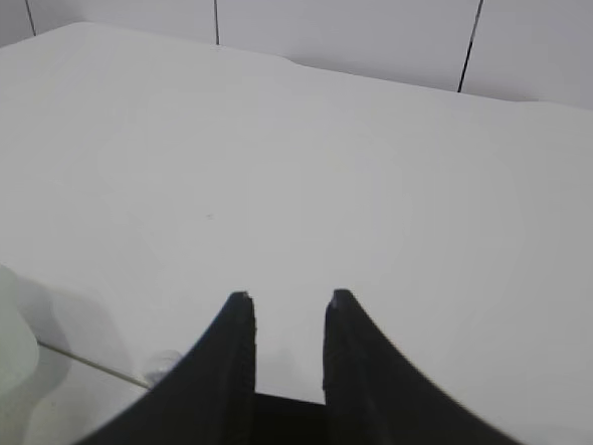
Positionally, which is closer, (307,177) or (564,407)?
(564,407)

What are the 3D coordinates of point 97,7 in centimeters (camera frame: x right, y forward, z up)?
(-36.0, 88.3, 39.1)

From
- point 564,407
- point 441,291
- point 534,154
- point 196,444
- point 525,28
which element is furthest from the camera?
point 525,28

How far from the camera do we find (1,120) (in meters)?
0.585

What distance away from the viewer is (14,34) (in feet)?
3.325

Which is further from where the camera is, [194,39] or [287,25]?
[194,39]

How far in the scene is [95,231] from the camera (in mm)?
426

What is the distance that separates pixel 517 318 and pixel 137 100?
0.514 meters

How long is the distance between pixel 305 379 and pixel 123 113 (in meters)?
0.438

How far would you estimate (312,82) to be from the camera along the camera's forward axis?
0.705 metres

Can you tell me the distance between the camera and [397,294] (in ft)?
1.240

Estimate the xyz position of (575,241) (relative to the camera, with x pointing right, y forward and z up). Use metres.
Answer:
(0.242, 0.435, -0.016)

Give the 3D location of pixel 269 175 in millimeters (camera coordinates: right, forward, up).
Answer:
(-27, 506, 49)

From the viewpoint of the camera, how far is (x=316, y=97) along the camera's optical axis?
0.664 meters

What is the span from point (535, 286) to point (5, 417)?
0.371 m

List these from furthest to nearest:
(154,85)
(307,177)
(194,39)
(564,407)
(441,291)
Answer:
(194,39)
(154,85)
(307,177)
(441,291)
(564,407)

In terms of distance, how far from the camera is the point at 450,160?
54.0cm

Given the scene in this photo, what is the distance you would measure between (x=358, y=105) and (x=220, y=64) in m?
0.244

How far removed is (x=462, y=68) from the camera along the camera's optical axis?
683 mm

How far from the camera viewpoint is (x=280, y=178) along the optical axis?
50.3 centimetres

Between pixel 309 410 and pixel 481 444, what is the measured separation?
0.136 meters

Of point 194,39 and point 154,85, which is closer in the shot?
point 154,85

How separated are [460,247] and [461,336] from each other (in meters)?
0.097
